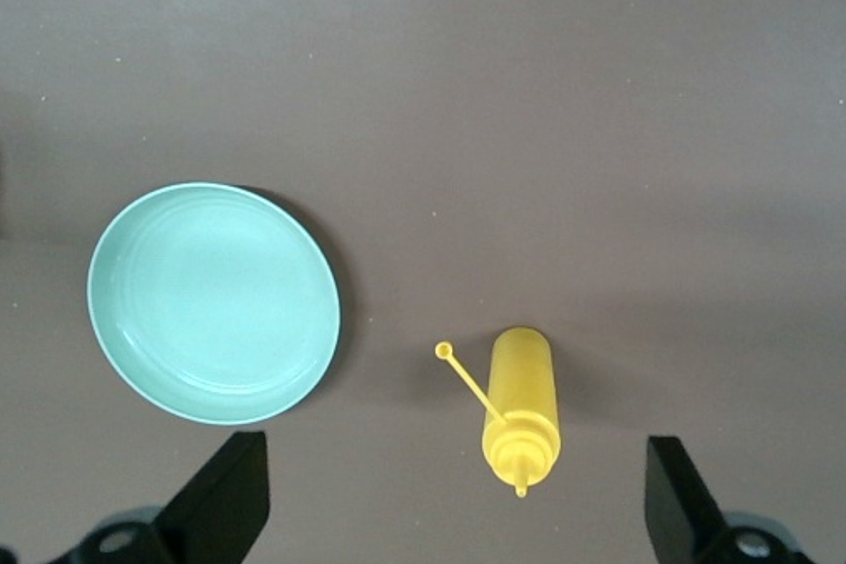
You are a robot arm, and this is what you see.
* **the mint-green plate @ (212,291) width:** 20 centimeters
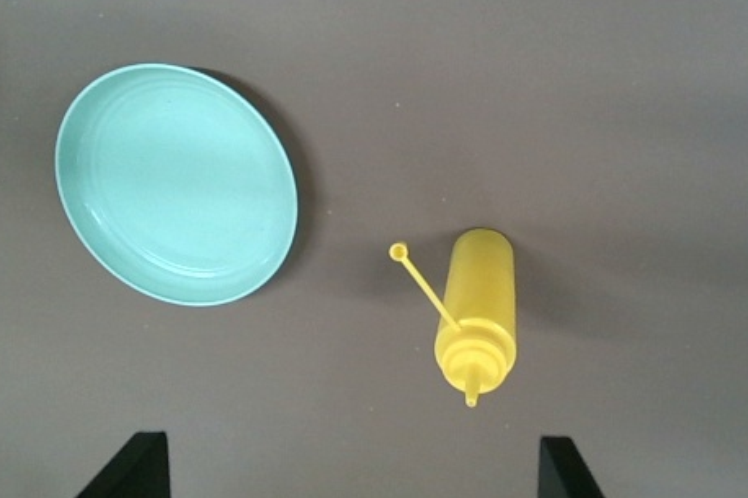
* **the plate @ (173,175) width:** 20 centimeters
